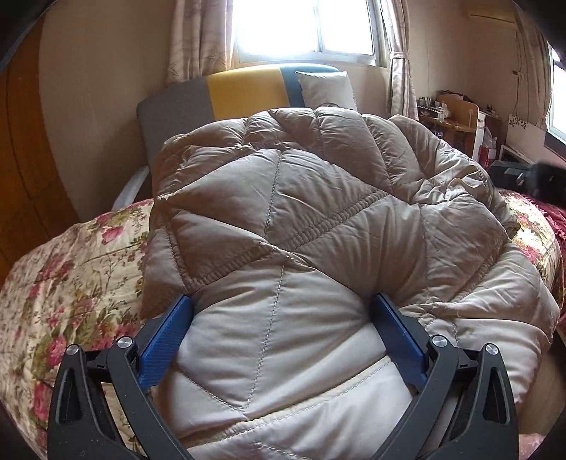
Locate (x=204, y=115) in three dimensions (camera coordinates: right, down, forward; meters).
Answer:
(-0.397, -0.595, 0.914)

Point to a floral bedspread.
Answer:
(71, 276)

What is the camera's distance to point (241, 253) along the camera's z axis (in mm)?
115

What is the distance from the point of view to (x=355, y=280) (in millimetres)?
111

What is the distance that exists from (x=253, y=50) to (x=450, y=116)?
194.6 centimetres

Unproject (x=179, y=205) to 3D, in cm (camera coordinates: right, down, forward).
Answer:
(-7.1, -2.0, 13.5)

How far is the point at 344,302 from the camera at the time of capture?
0.334 feet

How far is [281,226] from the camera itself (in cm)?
12.4

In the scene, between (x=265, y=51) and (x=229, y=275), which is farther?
(x=265, y=51)

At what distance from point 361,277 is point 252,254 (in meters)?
0.060

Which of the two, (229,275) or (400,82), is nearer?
(229,275)

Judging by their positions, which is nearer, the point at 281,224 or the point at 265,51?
the point at 281,224

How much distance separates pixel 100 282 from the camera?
0.240m

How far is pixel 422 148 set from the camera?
0.504 feet

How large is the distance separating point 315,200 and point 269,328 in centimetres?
7.9

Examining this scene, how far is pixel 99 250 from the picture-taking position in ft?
1.005

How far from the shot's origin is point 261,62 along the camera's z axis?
110.4 cm

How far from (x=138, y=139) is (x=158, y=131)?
27.9 cm
